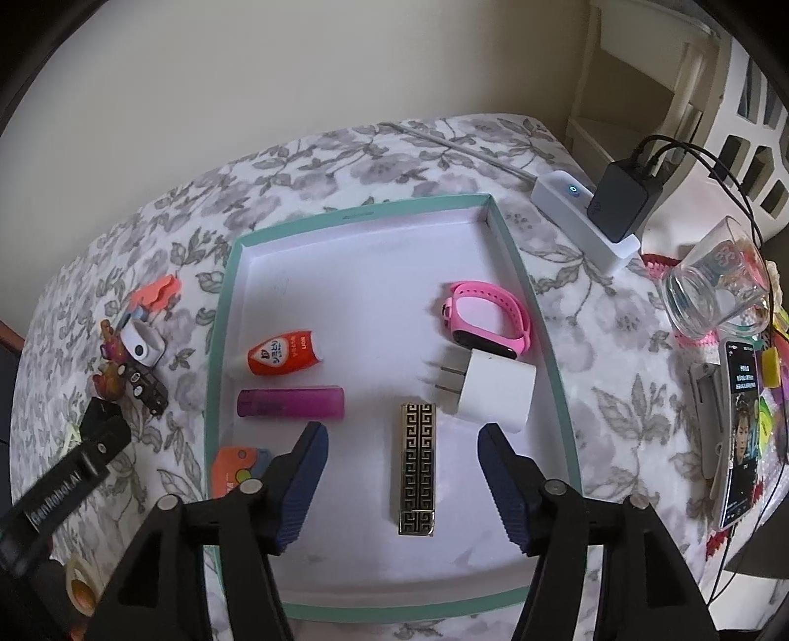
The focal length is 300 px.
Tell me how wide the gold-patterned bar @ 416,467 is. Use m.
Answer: approximately 0.020 m
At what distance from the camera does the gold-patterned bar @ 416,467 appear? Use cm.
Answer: approximately 16.3 cm
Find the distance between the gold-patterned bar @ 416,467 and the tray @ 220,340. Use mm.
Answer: approximately 167 mm
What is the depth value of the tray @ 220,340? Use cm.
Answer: approximately 20.0 cm
